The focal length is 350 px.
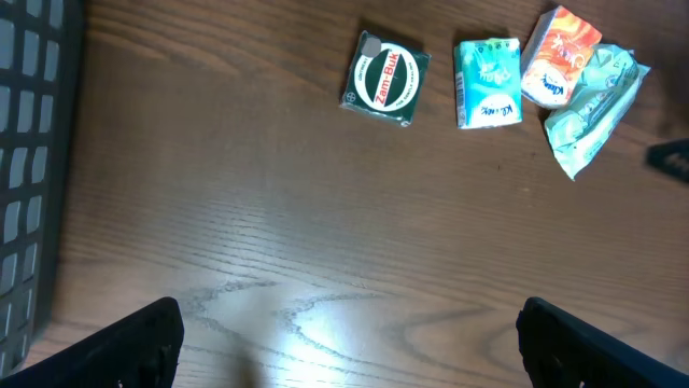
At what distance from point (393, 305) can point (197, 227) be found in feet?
0.662

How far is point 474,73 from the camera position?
0.300 metres

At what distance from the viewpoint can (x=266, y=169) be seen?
0.316 metres

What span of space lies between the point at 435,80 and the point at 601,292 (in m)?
0.294

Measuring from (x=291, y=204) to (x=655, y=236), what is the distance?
39.2 centimetres

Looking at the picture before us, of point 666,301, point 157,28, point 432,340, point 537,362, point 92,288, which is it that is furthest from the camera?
point 666,301

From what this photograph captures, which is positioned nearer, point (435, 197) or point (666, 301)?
point (435, 197)

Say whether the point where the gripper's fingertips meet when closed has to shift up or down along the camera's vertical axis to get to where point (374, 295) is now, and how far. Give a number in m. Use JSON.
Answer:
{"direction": "down", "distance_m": 0.066}

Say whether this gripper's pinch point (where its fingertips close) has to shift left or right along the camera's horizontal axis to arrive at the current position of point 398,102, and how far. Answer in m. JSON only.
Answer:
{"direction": "right", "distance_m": 0.045}

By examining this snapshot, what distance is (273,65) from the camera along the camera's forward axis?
30.5cm

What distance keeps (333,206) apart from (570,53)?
0.251 metres

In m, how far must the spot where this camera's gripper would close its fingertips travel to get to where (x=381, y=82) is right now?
0.238

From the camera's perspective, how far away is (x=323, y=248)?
33.3cm

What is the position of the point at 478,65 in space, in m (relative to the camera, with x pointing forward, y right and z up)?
(0.299, 0.113, 0.111)

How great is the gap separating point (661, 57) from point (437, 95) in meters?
0.237

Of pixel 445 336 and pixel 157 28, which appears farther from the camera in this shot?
pixel 445 336

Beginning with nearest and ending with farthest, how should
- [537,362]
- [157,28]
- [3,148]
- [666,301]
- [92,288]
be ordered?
[537,362] < [3,148] < [157,28] < [92,288] < [666,301]

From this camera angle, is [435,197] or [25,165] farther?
[435,197]

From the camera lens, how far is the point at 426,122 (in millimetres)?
328

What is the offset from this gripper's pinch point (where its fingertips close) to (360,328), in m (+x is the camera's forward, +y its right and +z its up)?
(0.253, 0.014, -0.099)

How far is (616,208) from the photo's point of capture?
0.365m

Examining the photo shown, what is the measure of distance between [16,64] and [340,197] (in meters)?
0.246

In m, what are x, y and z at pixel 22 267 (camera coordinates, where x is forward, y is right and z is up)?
(0.265, -0.249, -0.056)

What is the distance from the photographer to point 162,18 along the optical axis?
290mm

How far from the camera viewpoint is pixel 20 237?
10.13 inches

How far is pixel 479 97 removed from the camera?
0.988ft

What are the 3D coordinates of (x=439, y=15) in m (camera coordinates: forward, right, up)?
(0.316, 0.085, 0.163)
